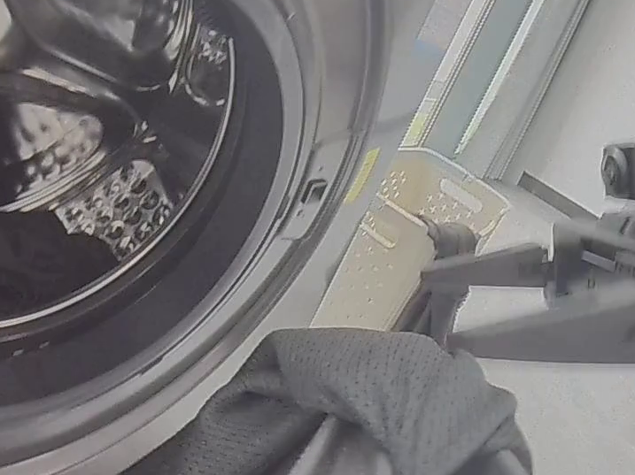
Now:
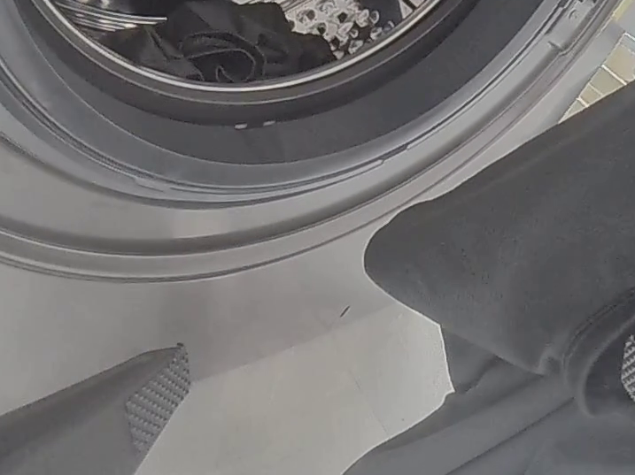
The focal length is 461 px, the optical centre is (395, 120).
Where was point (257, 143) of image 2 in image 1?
[30, 374]
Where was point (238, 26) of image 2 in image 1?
[15, 246]
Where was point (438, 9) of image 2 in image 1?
[183, 220]
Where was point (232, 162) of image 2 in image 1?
[5, 401]
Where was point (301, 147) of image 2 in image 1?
[68, 372]
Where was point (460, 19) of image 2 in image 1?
[199, 233]
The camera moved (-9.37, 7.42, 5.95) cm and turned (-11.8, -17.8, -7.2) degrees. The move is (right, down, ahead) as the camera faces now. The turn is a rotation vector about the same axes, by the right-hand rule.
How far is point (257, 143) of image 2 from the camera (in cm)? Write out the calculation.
In image 1: (30, 374)
Lens distortion: too large to triangulate
Depth by eye ≈ 27.9 cm
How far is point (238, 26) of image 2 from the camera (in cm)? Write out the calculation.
In image 1: (15, 246)
Lens distortion: too large to triangulate
Depth by eye ≈ 37.3 cm
